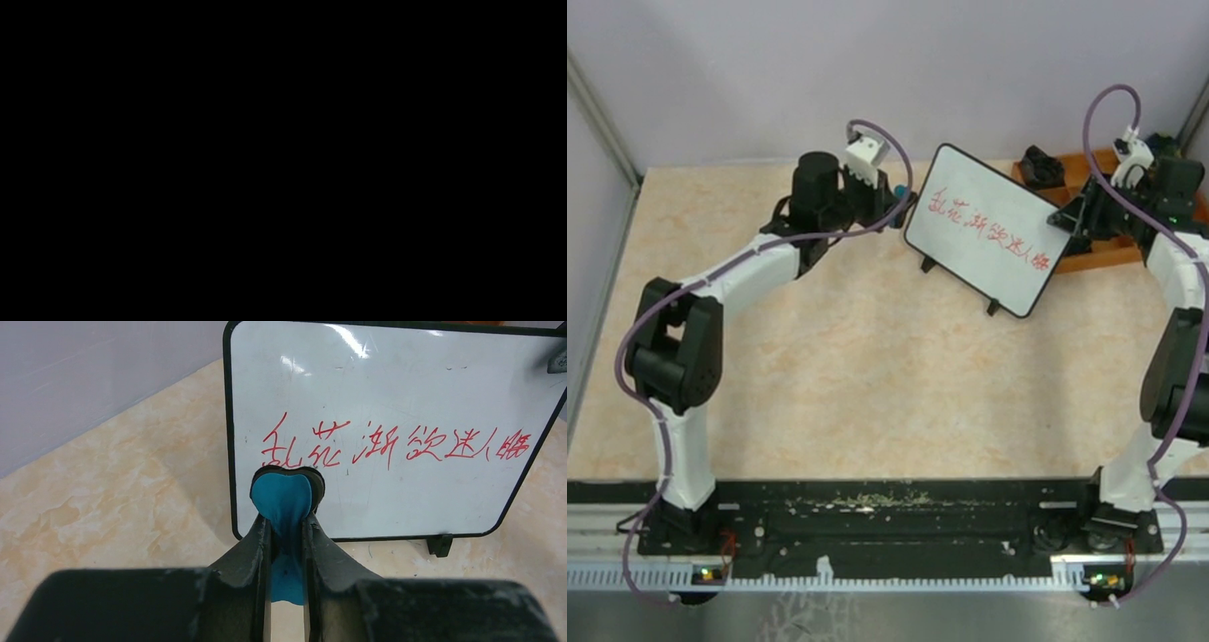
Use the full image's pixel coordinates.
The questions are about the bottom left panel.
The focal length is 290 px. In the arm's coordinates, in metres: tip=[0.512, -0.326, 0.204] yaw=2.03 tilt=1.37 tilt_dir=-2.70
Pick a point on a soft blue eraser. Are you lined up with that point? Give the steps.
Soft blue eraser: at (282, 496)
Spot straight below the gripper: (288, 519)
Gap right in the picture ~ -0.005 m
Gap up in the picture ~ 0.000 m
Picture right, in the arm's axes = (cos(yaw), sin(yaw)) = (cos(2.03), sin(2.03)) = (-0.443, 0.896)
Picture up, in the arm's axes = (-sin(yaw), cos(yaw)) = (-0.896, -0.443)
Move = gap right * picture right + gap up * picture up = -0.005 * (-0.443, 0.896) + 0.000 * (-0.896, -0.443) = (0.002, -0.004) m
Target = tip + move = (0.512, -0.326) + (0.002, -0.004) = (0.514, -0.330) m
Length of the move = sqrt(0.002**2 + (-0.004)**2) = 0.004 m
Lined up (within 0.02 m)? 0.004 < 0.02, so yes
